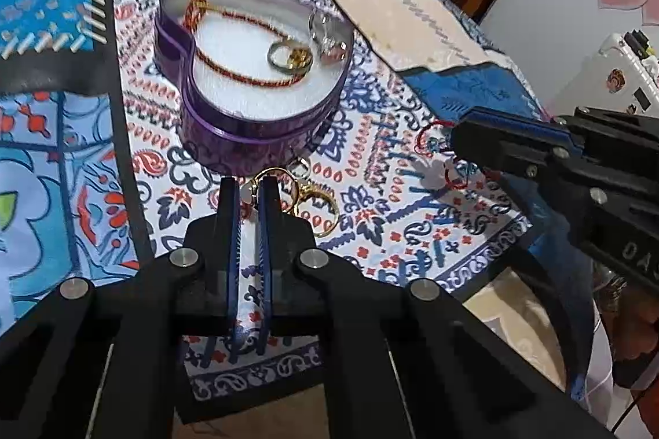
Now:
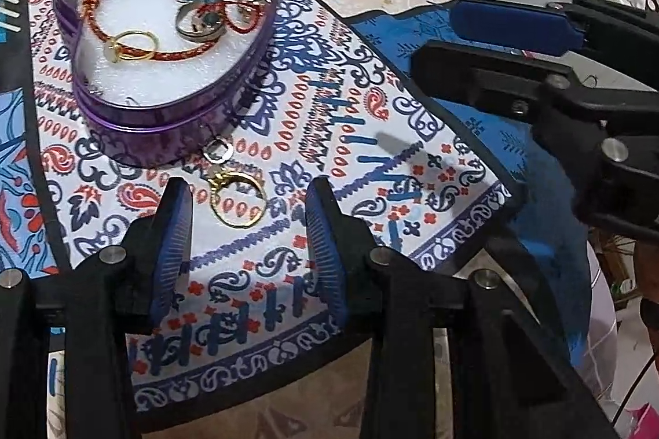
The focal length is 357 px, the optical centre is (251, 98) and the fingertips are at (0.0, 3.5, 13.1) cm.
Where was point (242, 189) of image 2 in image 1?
[317, 204]
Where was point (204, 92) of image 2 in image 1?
[295, 119]
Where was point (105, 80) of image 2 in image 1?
[212, 95]
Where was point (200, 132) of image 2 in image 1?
[283, 152]
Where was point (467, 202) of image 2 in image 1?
[495, 229]
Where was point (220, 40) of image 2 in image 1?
[306, 76]
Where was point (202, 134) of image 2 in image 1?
[285, 154]
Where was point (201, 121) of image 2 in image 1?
[287, 143]
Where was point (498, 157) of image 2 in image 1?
[521, 195]
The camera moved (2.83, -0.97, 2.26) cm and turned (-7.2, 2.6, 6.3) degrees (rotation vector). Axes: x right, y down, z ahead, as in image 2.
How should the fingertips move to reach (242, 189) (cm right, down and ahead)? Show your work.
In image 1: (317, 204)
Lens distortion: small
With the camera's turn undone = (317, 204) rotated by (7.2, -2.6, -6.3) degrees = (307, 150)
Parallax in x = 307 - 242 = 65 px
Pixels from centre = 307 - 251 = 56 px
Depth = (focal length * move right - pixels from centre * move ahead) / parallax = (357 * 2.83 - 56 * 2.26) / 65 = (1010.31 - 126.56) / 65 = 883.75 / 65 = 13.6 cm
Right of the camera = (x - centre x) * depth / focal length = (242 - 251) * 13.6 / 357 = -0.3 cm
Down from the camera = (y - centre y) * depth / focal length = (189 - 98) * 13.6 / 357 = 3.5 cm
From the fingertips = (right, down, depth) - fingertips = (-0.3, 3.5, 13.6) - (0.0, 3.5, 13.1) = (-0.3, 0.0, 0.5) cm
If I closed now, would that point be between the fingertips? maybe
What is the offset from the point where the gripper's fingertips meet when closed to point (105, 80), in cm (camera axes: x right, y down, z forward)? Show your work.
In image 1: (212, 95)
Lens distortion: too large to triangulate
Depth by eye ~ 11.5 cm
Right of the camera ~ -5.0 cm
Down from the camera ~ -0.6 cm
From the fingertips = (right, down, depth) - fingertips = (-5.0, -0.6, 11.5) - (0.0, 3.5, 13.1) = (-5.0, -4.1, -1.6) cm
If I closed now, would that point be between the fingertips? no
